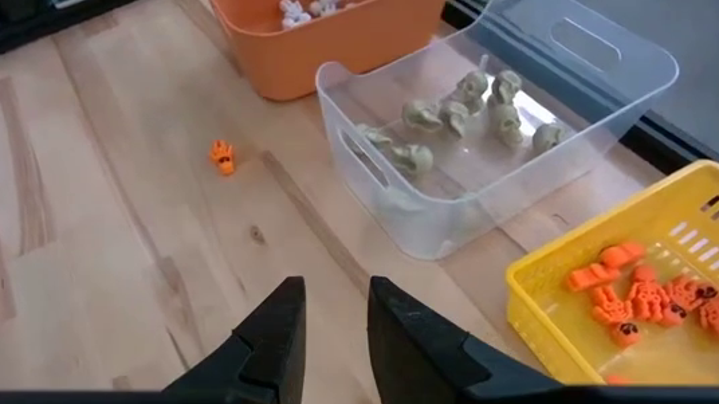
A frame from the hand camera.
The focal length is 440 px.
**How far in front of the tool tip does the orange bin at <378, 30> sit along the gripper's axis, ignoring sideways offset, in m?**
Estimated 0.296 meters.

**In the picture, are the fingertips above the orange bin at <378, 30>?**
No.

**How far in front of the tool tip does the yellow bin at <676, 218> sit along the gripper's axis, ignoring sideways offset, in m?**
Estimated 0.162 meters.

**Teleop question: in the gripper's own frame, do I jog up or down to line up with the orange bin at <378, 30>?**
Shift up.

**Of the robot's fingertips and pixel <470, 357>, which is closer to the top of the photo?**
The robot's fingertips are nearer the top of the photo than pixel <470, 357>.

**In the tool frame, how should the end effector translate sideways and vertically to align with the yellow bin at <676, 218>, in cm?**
Move the gripper 22.4 centimeters right and 3.3 centimeters down.

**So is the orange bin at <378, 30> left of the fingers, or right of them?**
It's right for the orange bin at <378, 30>.

